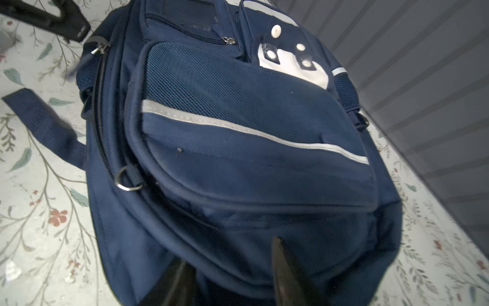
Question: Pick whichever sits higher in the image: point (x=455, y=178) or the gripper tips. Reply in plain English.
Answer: Point (x=455, y=178) is higher in the image.

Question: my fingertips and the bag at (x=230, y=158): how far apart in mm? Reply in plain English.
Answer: From the fingertips, the distance to the bag comes to 50 mm.

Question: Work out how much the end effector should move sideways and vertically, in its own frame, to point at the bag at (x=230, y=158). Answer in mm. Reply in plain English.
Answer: The alignment correction needed for the bag at (x=230, y=158) in the gripper's own frame is 3 mm to the left and 29 mm up.

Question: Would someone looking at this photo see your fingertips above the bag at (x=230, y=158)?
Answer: No.

